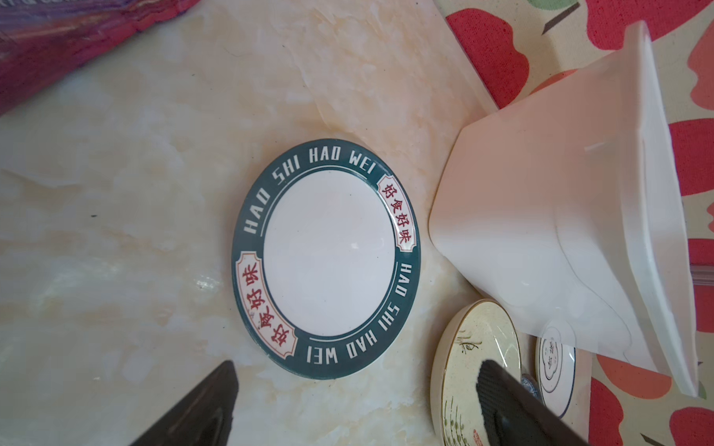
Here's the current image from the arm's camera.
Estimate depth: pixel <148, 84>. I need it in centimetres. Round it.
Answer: 16 cm
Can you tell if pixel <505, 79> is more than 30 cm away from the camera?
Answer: yes
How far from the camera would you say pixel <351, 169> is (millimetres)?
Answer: 238 mm
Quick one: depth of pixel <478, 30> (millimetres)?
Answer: 401 mm
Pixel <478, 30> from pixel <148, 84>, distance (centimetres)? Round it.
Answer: 44 cm
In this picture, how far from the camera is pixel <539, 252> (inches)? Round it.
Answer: 9 in
